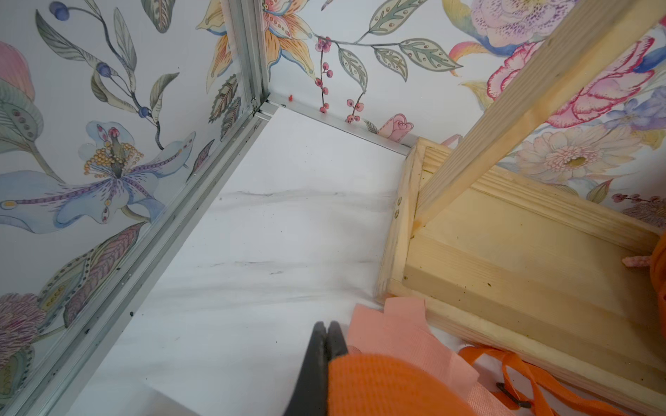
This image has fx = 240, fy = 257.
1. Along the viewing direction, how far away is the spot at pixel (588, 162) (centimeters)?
37.7 cm
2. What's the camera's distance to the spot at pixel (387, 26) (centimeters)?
32.0 cm
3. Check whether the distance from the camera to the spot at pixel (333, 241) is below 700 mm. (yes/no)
yes
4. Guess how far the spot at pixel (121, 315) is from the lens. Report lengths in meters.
0.255 m
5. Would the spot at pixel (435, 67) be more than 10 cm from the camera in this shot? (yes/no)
yes
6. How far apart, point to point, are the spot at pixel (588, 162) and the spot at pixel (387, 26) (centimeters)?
37.0 cm
